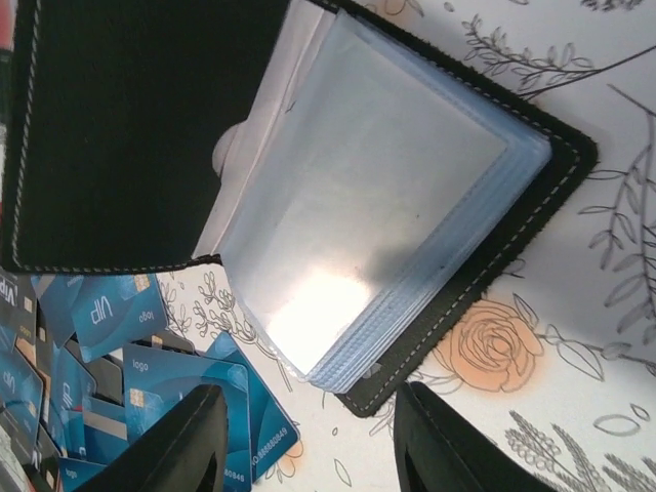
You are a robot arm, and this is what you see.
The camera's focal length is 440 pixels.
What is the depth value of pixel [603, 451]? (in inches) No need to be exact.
Approximately 4 in
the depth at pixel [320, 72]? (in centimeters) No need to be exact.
Approximately 13 cm
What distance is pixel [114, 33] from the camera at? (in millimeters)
Approximately 107 mm
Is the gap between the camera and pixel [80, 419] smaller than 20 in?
Yes
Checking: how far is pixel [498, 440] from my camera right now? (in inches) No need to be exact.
Approximately 5 in
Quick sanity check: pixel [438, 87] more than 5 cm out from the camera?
Yes
